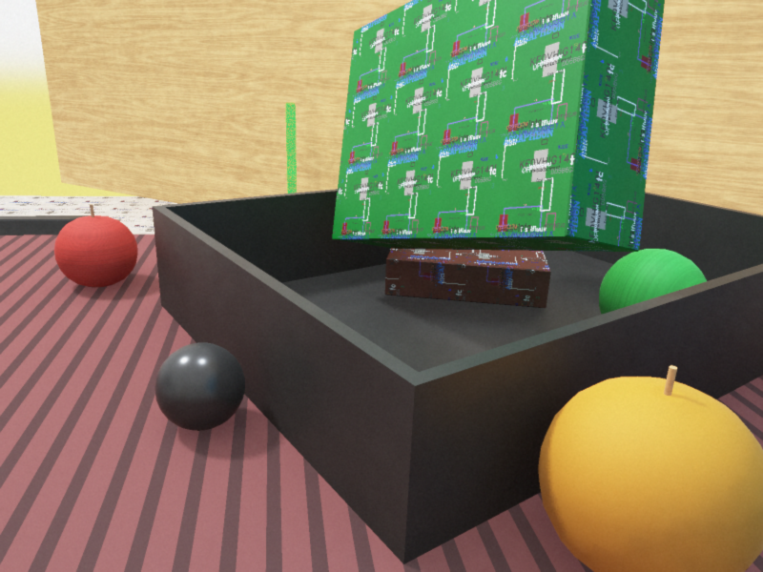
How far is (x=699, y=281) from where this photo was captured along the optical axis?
37.2cm

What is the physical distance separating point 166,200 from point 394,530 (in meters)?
4.647

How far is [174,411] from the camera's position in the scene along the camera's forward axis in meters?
0.283

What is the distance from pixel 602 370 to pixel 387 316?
19.7cm

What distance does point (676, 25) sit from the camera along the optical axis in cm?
270.7

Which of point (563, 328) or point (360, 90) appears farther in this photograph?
point (360, 90)

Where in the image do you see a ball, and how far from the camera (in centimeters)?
(199, 386), 28.1 centimeters

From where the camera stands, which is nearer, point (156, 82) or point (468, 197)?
point (468, 197)

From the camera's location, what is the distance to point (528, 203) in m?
0.306

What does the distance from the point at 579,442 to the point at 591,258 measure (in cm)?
42.4

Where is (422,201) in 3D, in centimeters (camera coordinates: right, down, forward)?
(2.6, -5.2, 37.6)

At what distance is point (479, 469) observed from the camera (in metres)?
0.236

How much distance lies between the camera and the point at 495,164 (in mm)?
328

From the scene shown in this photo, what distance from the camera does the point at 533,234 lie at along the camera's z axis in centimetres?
30.2

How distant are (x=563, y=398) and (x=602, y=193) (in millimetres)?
108

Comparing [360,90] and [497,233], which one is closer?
[497,233]

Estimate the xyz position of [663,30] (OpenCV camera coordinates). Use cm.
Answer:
(126.6, -114.6, 273.7)

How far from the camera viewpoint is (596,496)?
195 millimetres
